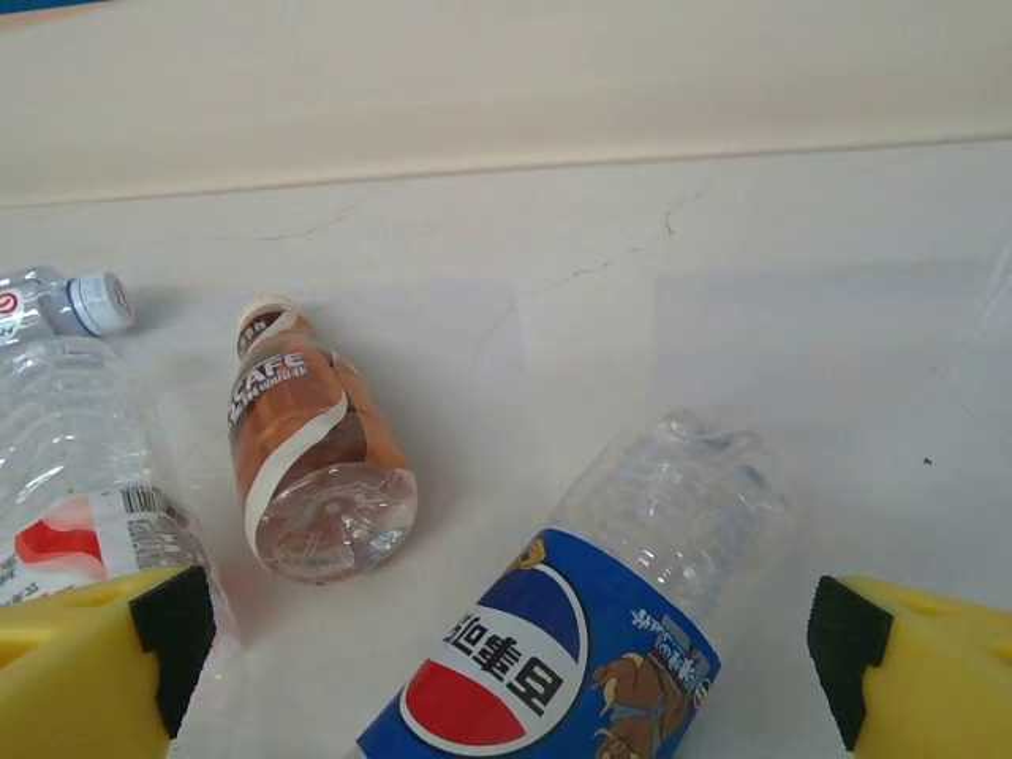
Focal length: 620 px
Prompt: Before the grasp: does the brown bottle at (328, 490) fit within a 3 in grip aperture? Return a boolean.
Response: true

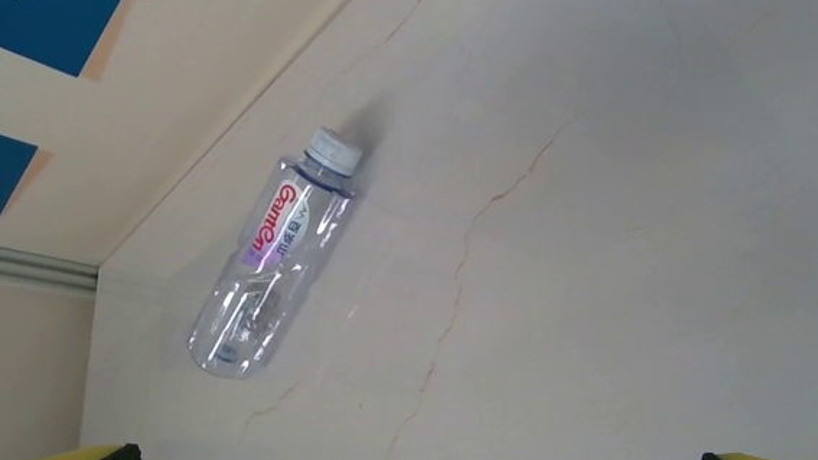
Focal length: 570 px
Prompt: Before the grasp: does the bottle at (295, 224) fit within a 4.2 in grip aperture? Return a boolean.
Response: true

